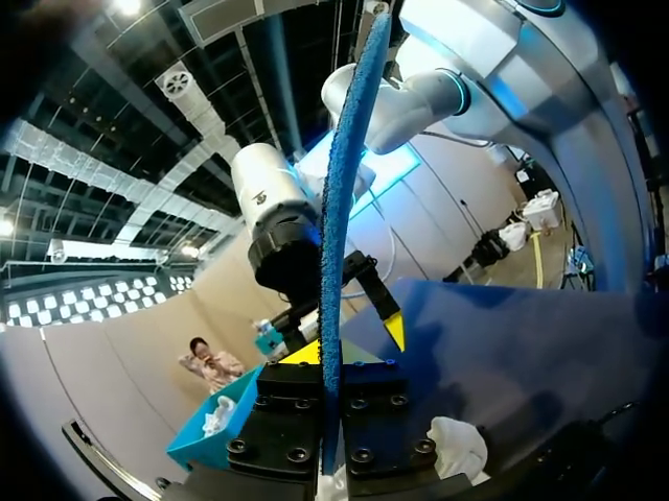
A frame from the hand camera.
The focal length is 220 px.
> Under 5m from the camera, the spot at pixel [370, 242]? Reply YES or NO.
YES
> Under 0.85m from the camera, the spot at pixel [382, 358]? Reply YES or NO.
YES
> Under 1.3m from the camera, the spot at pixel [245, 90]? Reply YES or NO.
NO
